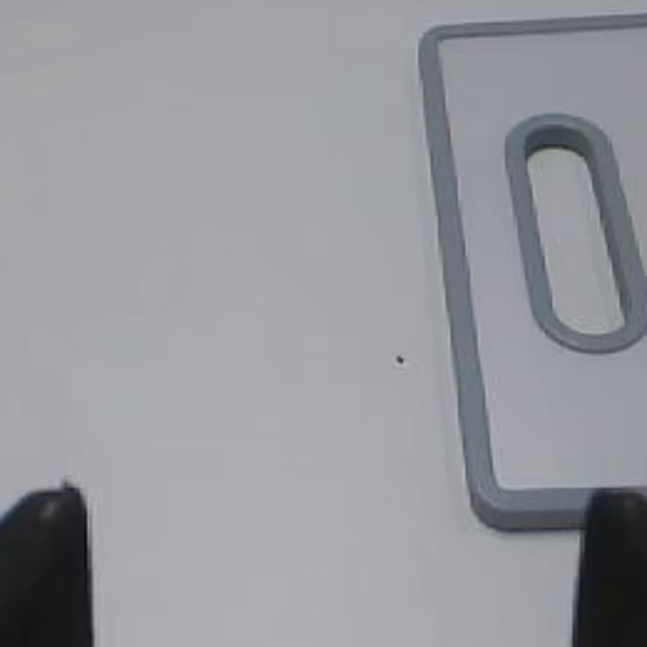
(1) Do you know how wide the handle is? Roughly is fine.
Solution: around 4 centimeters
